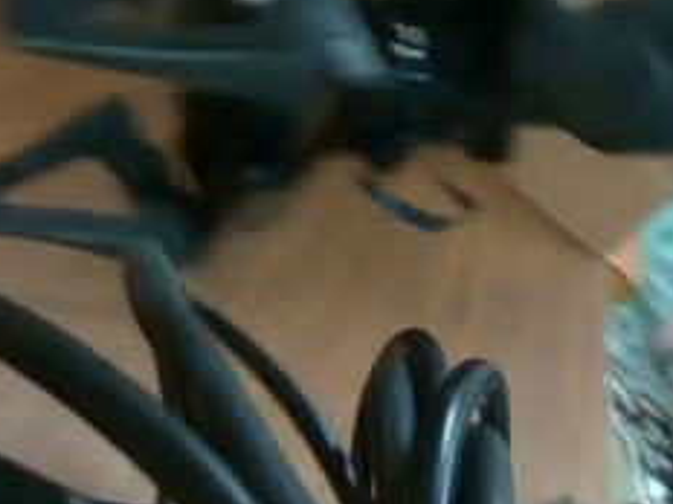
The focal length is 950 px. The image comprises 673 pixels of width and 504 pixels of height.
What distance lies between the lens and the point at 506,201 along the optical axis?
83.6 centimetres

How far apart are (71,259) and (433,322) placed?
0.827 feet

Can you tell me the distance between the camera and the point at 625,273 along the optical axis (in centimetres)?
90.4

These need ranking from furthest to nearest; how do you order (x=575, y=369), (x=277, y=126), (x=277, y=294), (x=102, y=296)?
(x=575, y=369) > (x=277, y=294) > (x=102, y=296) > (x=277, y=126)

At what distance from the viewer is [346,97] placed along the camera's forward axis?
0.916ft

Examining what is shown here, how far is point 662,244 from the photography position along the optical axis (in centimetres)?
237.2

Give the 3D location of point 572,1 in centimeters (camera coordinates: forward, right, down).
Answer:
(32.8, 8.5, -9.0)

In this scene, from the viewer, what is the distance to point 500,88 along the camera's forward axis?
1.135 feet

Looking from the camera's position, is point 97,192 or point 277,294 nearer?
point 97,192

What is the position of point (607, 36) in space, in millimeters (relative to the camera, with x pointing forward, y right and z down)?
(307, 91, -73)

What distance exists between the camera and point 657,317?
2.480 metres

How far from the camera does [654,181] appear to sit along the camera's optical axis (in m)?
0.842

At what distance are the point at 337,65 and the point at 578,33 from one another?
0.325ft

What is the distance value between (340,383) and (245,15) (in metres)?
0.297

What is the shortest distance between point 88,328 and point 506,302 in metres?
0.358

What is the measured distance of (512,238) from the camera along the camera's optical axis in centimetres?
79.3

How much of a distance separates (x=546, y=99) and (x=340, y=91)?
0.299 feet

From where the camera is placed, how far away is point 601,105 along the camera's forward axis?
313mm

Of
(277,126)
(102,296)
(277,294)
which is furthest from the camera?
(277,294)

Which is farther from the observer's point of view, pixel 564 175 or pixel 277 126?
pixel 564 175

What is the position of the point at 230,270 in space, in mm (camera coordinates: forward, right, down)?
(528, -56, 10)

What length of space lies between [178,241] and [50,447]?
0.106m
